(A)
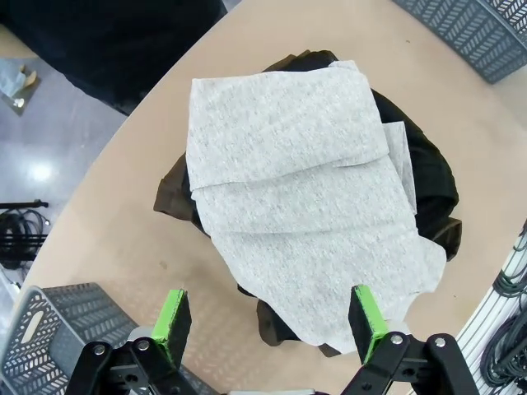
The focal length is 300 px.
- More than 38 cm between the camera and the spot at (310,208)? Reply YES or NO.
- NO
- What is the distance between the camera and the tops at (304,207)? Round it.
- 22 cm
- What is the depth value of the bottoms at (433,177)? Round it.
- 23 cm
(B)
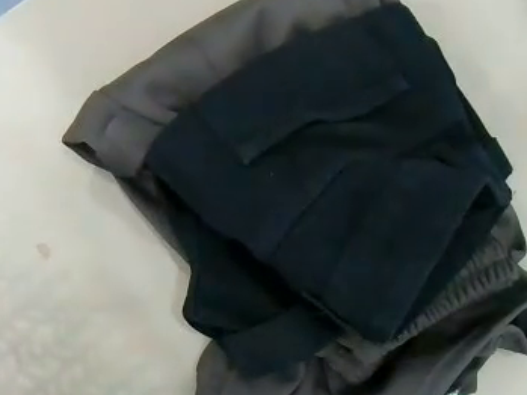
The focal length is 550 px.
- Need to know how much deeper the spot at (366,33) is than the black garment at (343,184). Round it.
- 6 cm
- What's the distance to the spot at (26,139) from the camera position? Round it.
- 39 cm
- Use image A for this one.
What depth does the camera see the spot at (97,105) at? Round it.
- 138 cm
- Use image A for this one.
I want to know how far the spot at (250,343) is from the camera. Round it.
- 37 cm
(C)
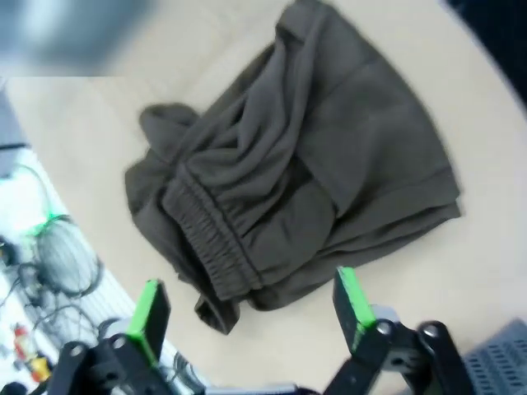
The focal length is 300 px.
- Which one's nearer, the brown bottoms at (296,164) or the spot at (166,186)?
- the brown bottoms at (296,164)
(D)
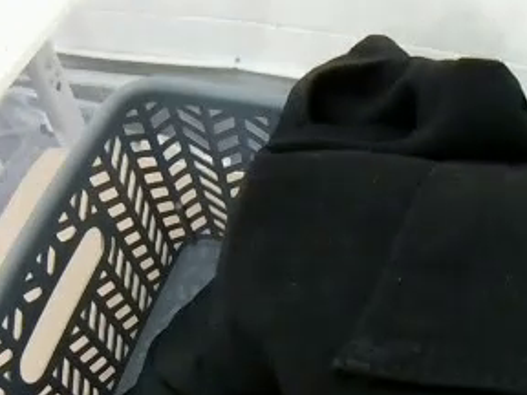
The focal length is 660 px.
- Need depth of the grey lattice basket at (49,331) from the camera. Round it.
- 30 cm
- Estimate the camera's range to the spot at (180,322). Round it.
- 28 cm
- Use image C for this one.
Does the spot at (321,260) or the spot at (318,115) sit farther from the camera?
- the spot at (321,260)
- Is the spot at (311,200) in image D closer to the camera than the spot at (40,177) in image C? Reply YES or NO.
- YES
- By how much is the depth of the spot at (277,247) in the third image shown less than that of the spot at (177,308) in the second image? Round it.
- 10 cm
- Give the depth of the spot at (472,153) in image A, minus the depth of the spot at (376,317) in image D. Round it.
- 21 cm
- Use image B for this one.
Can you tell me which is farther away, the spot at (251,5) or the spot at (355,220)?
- the spot at (251,5)
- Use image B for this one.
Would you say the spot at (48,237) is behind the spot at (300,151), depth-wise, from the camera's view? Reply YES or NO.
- YES
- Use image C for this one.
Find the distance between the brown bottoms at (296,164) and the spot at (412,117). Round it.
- 11 cm
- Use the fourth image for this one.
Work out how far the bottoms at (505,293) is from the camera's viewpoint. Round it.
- 16 cm
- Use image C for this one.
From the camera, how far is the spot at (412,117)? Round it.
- 22 cm
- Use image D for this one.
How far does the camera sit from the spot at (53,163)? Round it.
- 49 cm
